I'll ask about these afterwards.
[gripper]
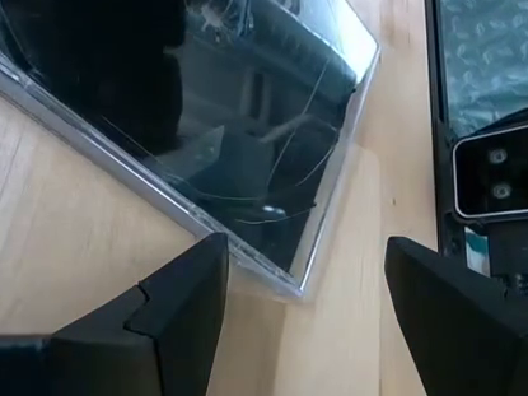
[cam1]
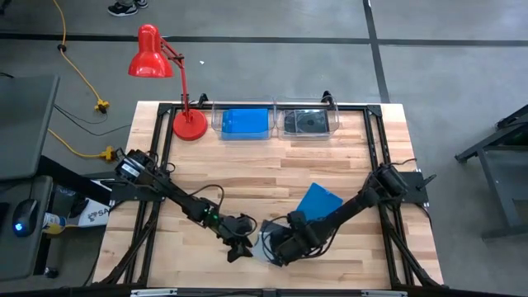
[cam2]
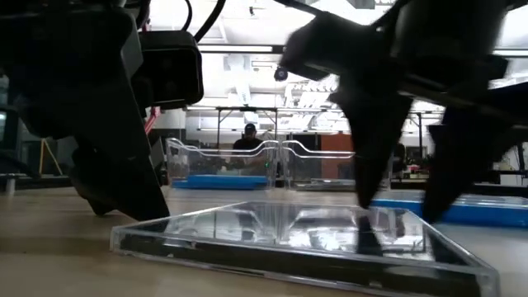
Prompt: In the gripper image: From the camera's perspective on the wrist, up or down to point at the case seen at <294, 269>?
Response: Down

